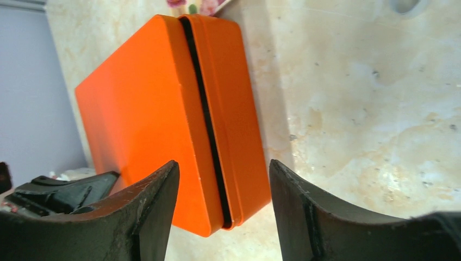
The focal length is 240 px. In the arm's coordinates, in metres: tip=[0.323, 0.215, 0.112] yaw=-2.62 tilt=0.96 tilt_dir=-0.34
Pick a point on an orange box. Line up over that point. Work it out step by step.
Orange box: pixel (165, 101)
Going straight down, the gripper lands at: (295, 139)
Gap right in the image ≈ -0.087 m
Gap up in the image ≈ 0.034 m
Image right, in the arm's axes = (cos(yaw), sin(yaw)) = (cos(-2.62), sin(-2.62)) = (-0.867, -0.498)
Image up, in the arm's axes = (-sin(yaw), cos(yaw)) = (0.498, -0.867)
Move = gap right * image right + gap up * image up = -0.087 * (-0.867, -0.498) + 0.034 * (0.498, -0.867) = (0.092, 0.014) m
Target = tip + move = (0.323, 0.215) + (0.092, 0.014) = (0.415, 0.229) m
Length of the move = sqrt(0.092^2 + 0.014^2) = 0.093 m
Lined up before the move (within 0.02 m)? 0.093 >= 0.02, so no
